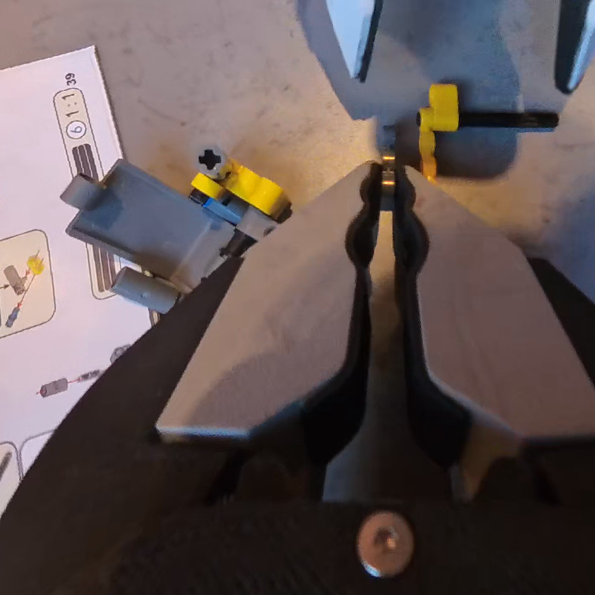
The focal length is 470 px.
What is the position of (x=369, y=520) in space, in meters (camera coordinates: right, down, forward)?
(0.009, 0.024, 0.057)

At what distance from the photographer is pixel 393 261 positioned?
148 mm

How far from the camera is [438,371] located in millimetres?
73

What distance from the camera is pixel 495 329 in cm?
7.7

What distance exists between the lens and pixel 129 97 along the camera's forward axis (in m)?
0.159

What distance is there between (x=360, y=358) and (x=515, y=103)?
0.378 ft

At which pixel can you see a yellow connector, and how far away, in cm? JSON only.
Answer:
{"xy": [439, 117], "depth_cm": 13.7}

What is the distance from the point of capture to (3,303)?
0.162 metres

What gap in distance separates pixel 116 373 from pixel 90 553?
0.025 metres

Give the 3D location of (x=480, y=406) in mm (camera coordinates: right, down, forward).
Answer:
(27, 15, 67)

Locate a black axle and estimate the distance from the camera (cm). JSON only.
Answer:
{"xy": [510, 120], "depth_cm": 13.6}

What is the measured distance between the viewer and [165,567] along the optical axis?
5.7 centimetres

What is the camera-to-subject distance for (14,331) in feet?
0.523

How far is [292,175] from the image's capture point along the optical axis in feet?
0.499
